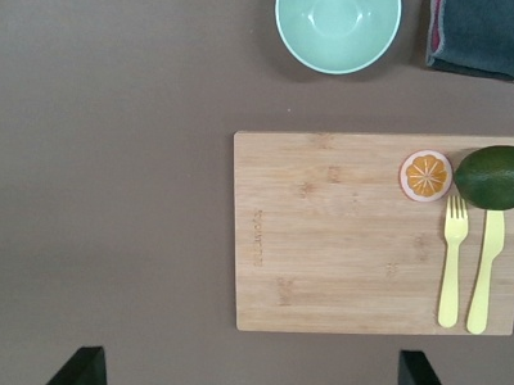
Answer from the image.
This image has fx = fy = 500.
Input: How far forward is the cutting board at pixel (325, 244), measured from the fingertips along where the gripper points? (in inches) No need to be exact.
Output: 16 inches
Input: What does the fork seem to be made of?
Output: The fork seems to be made of plastic.
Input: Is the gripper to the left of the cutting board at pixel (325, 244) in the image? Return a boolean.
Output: True
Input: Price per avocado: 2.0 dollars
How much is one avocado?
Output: One avocado costs 2.0 dollars.
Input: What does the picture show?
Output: A wooden cutting board on a grey-brown surface holds a citrus slice, a dark green fruit, and a pale yellow fork and knife, with a light green bowl and a folded dark cloth nearby.
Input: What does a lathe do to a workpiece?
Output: Spins it for shaping
